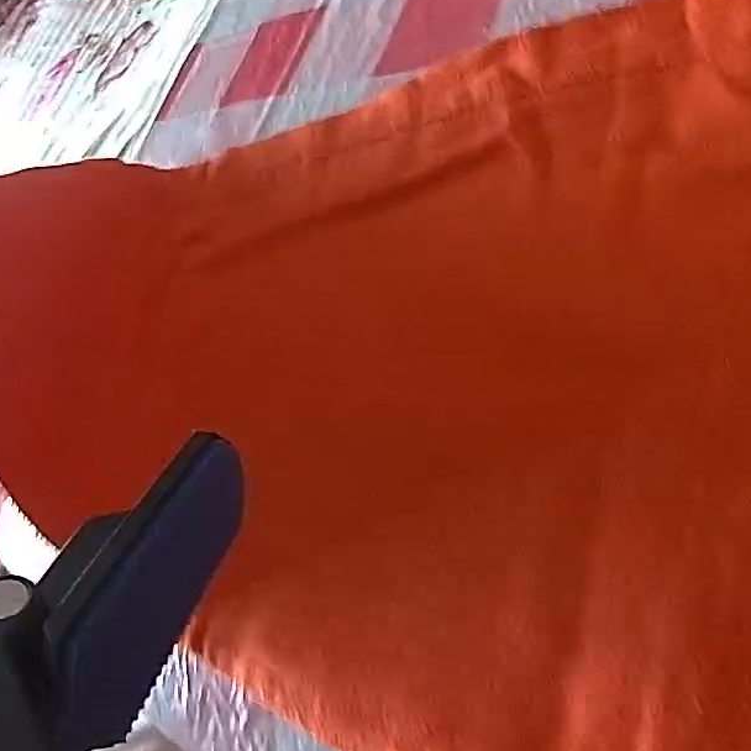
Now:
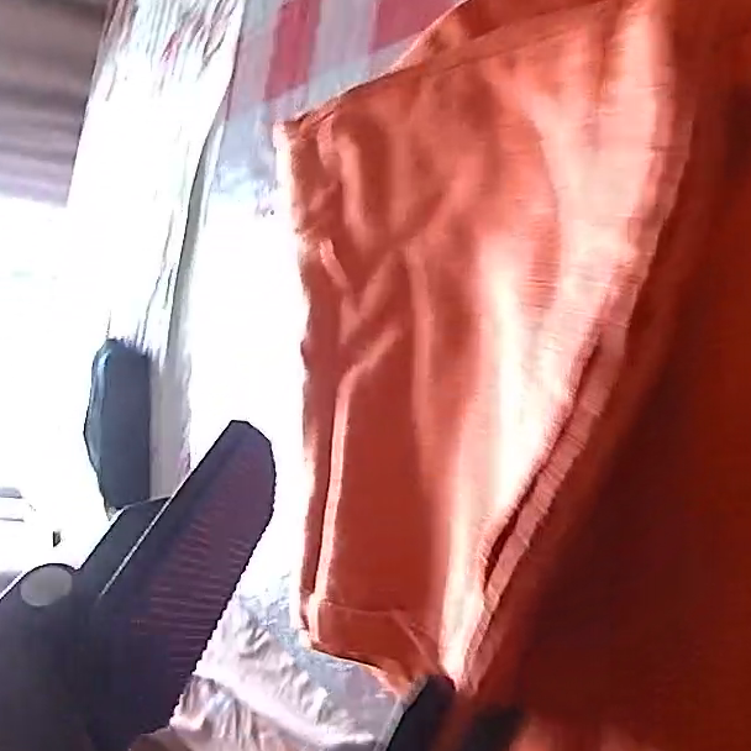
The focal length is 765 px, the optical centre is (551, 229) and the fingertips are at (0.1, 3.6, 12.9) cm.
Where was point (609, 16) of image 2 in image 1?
[676, 65]
